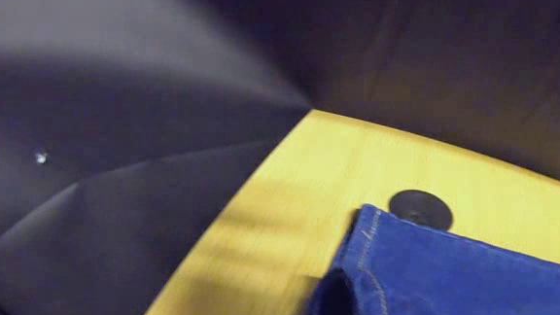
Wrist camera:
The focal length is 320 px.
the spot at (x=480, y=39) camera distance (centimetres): 19.2
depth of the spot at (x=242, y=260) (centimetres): 19.2
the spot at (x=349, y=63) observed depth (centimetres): 27.1
